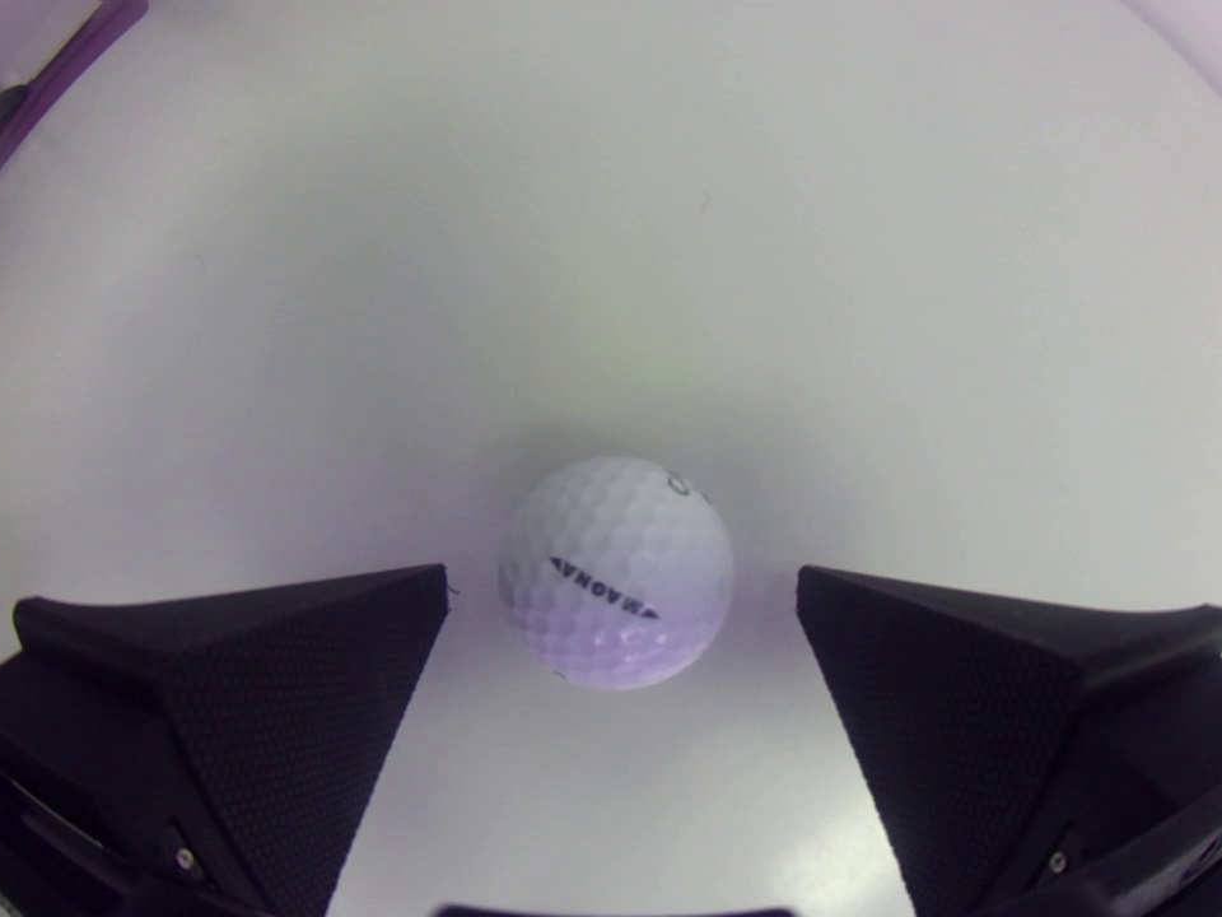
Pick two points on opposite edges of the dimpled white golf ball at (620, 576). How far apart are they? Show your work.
Real size ≈ 4.3 cm
Edges: (533, 490), (699, 655)
Size in the image = √((699 - 533)² + (655 - 490)²) = 234 px
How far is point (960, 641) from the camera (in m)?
0.060
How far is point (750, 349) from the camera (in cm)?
14.1
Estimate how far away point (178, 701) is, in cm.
4.0
